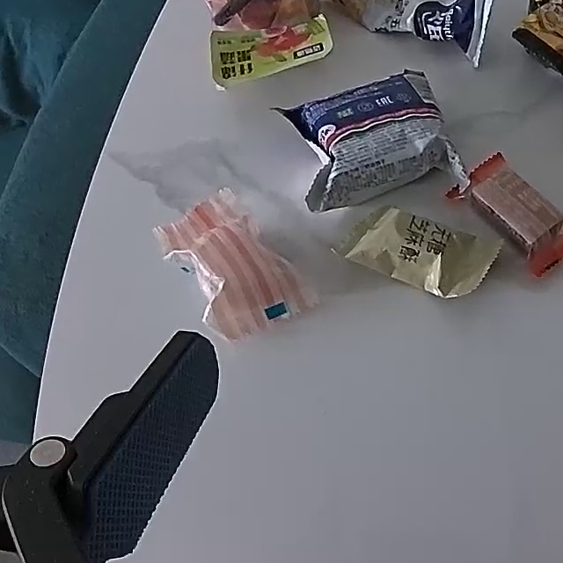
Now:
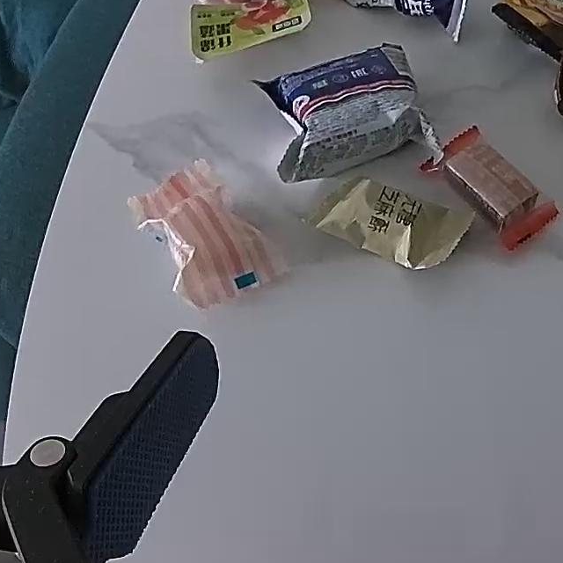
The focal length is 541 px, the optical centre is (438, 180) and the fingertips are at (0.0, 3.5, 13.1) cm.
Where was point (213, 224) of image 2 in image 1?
[242, 254]
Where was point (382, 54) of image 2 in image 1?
[405, 82]
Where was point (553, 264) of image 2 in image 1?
out of view
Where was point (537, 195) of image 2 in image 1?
[562, 221]
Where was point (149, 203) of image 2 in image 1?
[175, 233]
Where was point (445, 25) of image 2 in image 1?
[465, 50]
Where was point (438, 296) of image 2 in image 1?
[468, 324]
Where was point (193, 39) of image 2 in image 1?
[214, 65]
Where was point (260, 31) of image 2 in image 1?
[282, 58]
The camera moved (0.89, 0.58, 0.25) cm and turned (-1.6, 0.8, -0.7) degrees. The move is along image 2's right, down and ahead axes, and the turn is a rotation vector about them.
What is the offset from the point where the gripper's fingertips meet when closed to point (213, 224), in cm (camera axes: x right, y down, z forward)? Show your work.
Match in image 1: (242, 254)
Lens distortion: too large to triangulate
Estimated depth ≈ 21.2 cm
Right of the camera ≈ -9.5 cm
Down from the camera ≈ 1.8 cm
From the fingertips = (right, down, depth) - fingertips = (-9.5, 1.8, 21.2) - (0.0, 3.5, 13.1) = (-9.5, -1.7, 8.1) cm
If I closed now, would that point be between the fingertips? no
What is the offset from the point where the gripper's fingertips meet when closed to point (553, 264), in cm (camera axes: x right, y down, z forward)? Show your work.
Match in image 1: out of view, so can't triangulate
Estimated depth ≈ 23.4 cm
Right of the camera = (x - centre x) * depth / focal length = (553 - 438) * 23.4 / 541 = 5.0 cm
Down from the camera = (y - centre y) * depth / focal length = (264 - 180) * 23.4 / 541 = 3.6 cm
From the fingertips = (right, down, depth) - fingertips = (5.0, 3.6, 23.4) - (0.0, 3.5, 13.1) = (5.0, 0.1, 10.3) cm
If I closed now, would that point be between the fingertips? no
